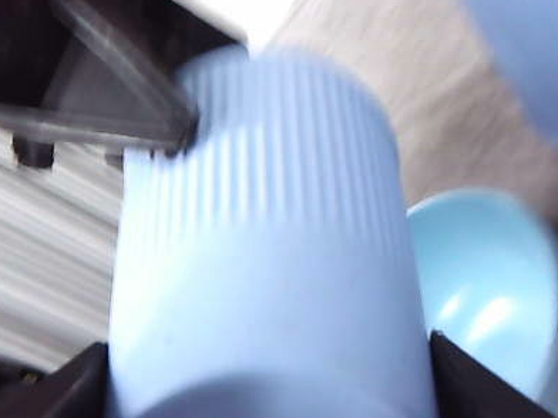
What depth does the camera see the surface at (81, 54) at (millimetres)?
Roughly 157 mm.

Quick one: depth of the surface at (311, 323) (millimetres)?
Roughly 95 mm.

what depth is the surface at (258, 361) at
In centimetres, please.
Roughly 9.2 cm.

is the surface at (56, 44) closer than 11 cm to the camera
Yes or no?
No.

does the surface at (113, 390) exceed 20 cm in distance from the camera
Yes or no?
No.

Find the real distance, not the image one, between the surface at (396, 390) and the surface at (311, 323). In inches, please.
Roughly 0.6 in.

